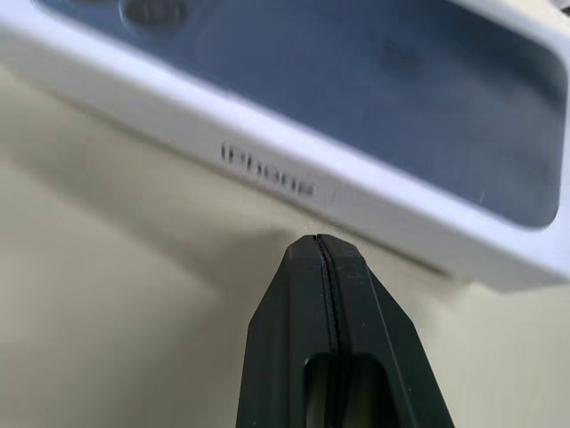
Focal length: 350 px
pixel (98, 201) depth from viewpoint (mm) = 94
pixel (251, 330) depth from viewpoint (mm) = 64
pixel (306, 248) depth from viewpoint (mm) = 85
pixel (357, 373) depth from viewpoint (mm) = 58
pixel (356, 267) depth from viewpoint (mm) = 76
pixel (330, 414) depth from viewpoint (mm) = 61
